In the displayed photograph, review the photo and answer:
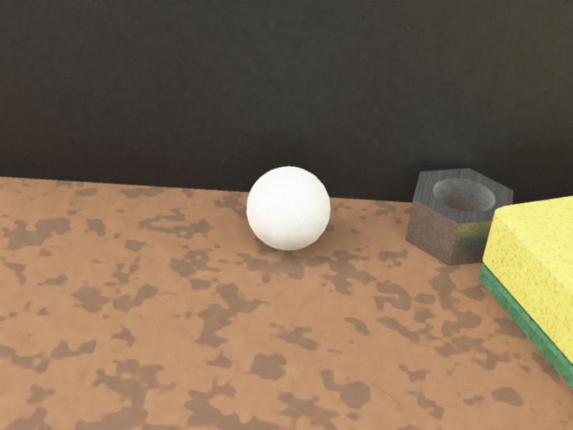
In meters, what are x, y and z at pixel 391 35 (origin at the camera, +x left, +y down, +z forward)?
(-0.034, -0.058, 0.297)

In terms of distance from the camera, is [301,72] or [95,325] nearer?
[95,325]

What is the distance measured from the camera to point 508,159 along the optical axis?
324 mm

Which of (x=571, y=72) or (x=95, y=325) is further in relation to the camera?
(x=571, y=72)

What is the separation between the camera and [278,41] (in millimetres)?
297

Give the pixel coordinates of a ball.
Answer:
(288, 208)

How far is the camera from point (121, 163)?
0.322 meters

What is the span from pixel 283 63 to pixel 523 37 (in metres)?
0.078

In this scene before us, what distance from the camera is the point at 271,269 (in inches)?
11.55

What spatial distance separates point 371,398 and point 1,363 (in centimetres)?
10.0

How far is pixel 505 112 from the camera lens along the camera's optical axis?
0.314m

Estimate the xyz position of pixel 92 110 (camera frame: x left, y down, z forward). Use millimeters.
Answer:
(65, -35, 310)

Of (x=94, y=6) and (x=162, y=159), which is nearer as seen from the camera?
(x=94, y=6)

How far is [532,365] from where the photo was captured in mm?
266

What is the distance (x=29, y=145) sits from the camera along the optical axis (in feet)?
1.039

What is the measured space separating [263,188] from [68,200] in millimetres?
72

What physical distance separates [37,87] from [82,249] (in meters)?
0.057

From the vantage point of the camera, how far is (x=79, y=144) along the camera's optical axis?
31.7 centimetres
